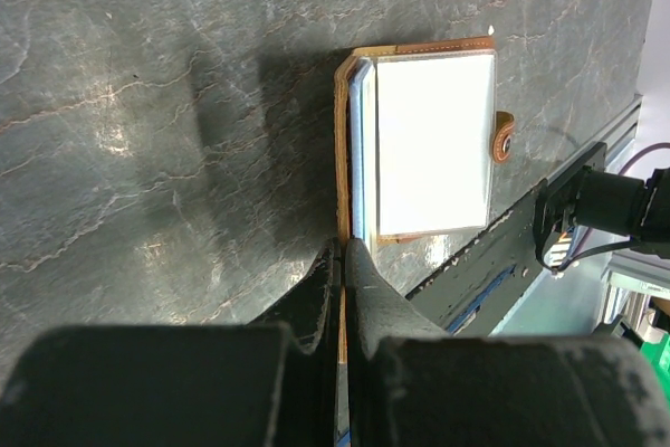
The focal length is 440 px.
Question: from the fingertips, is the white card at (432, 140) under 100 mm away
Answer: Yes

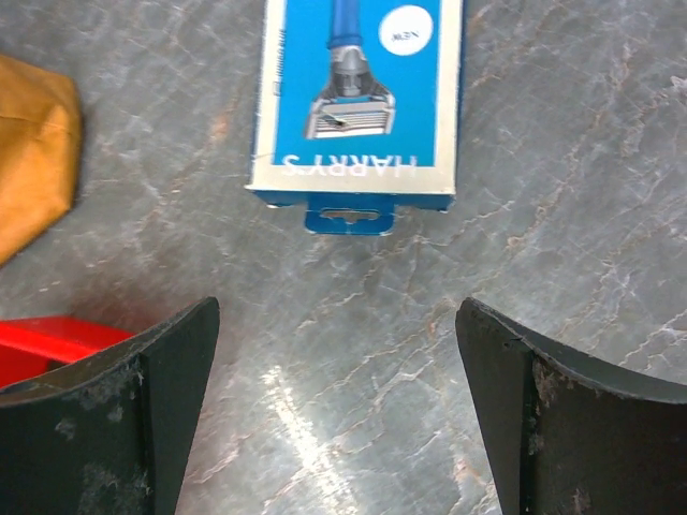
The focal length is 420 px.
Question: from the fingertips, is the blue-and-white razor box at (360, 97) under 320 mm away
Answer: Yes

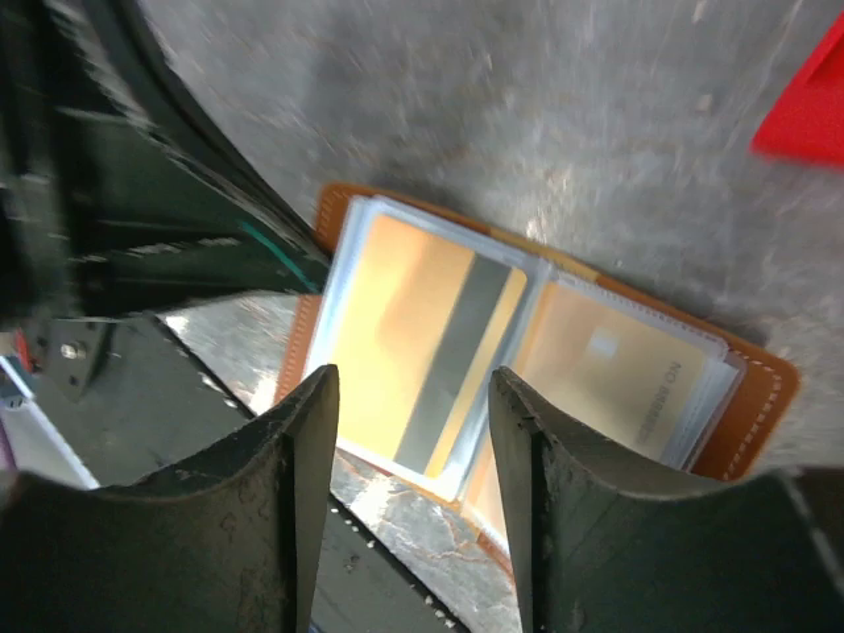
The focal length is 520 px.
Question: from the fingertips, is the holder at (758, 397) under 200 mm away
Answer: Yes

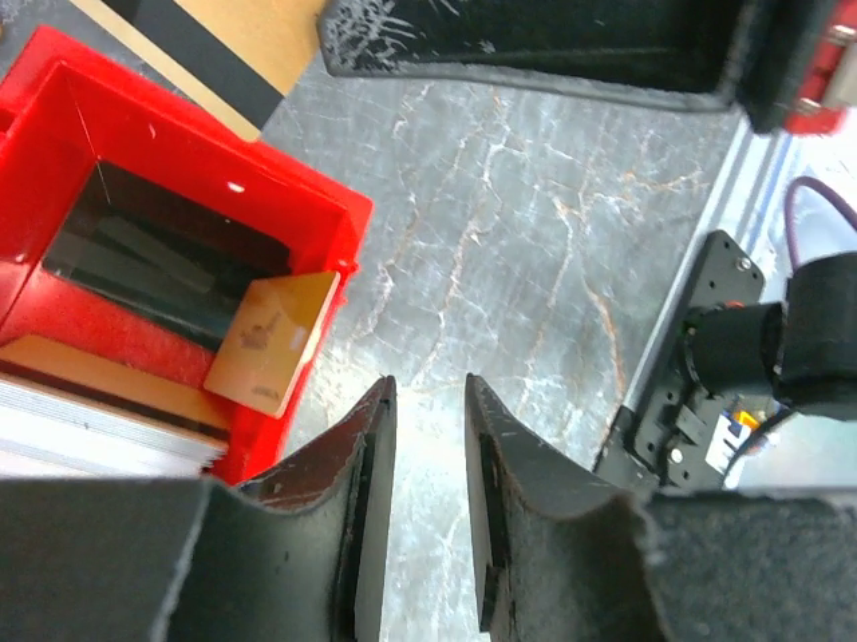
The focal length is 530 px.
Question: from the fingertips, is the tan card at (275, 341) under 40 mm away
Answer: No

